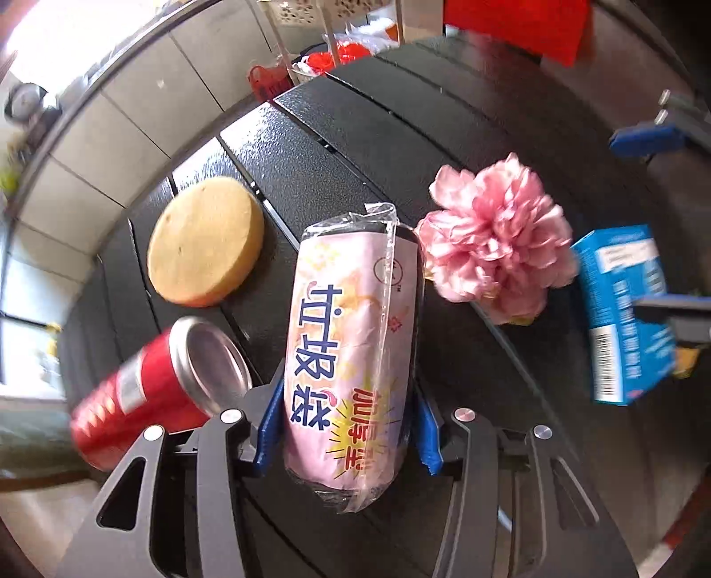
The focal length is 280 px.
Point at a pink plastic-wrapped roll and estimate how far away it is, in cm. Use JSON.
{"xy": [351, 356], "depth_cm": 9.3}
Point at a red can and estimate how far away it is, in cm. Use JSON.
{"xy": [142, 396], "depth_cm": 12.8}
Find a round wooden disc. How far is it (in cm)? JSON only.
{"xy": [205, 249], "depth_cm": 18.6}
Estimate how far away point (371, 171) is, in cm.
20.8
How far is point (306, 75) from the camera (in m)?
0.661
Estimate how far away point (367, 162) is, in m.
0.211
